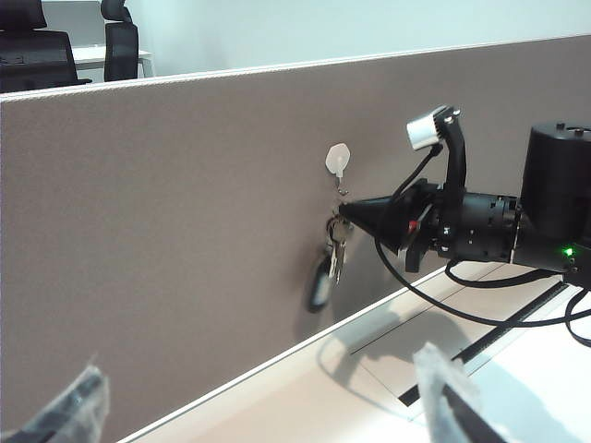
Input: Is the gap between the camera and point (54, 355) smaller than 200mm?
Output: nope
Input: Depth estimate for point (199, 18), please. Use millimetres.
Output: 2708mm
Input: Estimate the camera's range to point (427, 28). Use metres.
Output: 1.369m
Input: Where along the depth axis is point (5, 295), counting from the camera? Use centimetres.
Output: 28.3cm
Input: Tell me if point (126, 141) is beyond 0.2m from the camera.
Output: yep
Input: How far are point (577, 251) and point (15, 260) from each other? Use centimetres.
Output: 38.9cm
